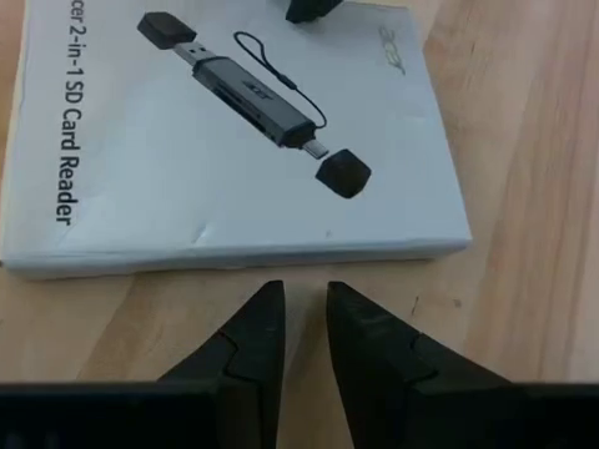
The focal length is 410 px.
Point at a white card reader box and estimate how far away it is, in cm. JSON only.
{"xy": [228, 137], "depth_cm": 10.4}
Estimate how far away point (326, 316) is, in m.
0.106
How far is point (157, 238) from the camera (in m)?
0.091
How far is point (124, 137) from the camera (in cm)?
9.9
